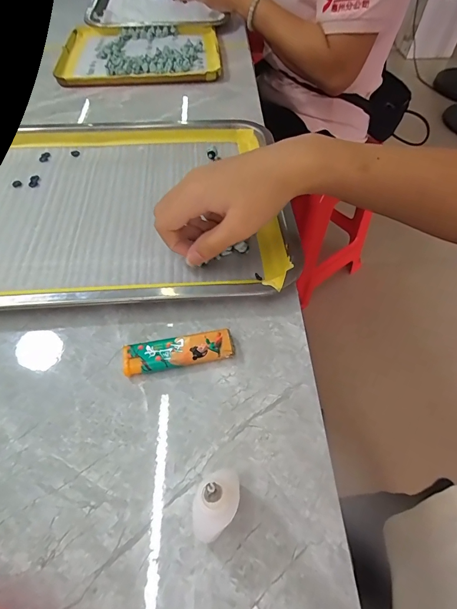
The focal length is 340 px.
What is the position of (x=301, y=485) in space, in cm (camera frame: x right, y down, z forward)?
(4.4, 10.8, 20.3)

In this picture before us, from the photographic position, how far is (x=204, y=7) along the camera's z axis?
2.047 feet

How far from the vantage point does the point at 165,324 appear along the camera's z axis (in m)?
0.27

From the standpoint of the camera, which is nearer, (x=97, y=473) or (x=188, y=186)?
(x=97, y=473)

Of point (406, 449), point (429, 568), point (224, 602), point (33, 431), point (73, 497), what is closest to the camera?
point (224, 602)

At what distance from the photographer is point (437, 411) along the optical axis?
3.611ft

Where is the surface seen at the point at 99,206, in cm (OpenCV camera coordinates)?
(-13.2, -10.0, 34.4)

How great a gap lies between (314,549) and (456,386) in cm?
111.4

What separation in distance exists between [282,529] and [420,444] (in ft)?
3.82

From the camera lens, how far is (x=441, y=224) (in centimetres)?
28.3

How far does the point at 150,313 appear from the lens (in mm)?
271

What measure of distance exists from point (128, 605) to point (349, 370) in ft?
3.67

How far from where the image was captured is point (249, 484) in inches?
7.99

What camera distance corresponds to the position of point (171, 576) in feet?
0.58

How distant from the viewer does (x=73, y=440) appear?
0.711ft

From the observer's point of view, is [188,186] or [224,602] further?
[188,186]

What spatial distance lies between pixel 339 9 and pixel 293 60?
97mm

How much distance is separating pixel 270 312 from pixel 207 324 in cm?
5.2

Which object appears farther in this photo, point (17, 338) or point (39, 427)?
point (17, 338)

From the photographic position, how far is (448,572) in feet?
0.90

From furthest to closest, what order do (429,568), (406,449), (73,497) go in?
1. (406,449)
2. (429,568)
3. (73,497)

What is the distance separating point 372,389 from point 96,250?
1.11 m

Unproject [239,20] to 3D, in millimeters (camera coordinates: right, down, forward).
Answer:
(21, -515, 614)
